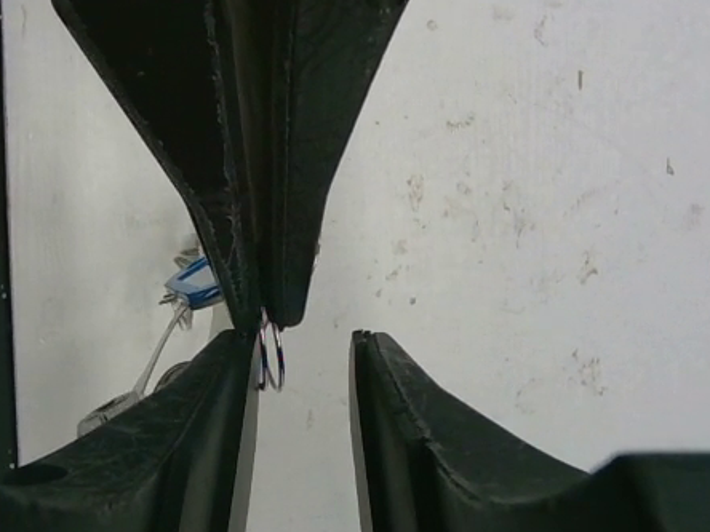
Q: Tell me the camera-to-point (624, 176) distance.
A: 47.4 centimetres
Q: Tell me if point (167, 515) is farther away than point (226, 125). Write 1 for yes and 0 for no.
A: 0
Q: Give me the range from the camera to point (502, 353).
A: 44.6 centimetres
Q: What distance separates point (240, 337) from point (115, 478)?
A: 6.4 centimetres
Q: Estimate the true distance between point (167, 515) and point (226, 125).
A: 5.4 centimetres
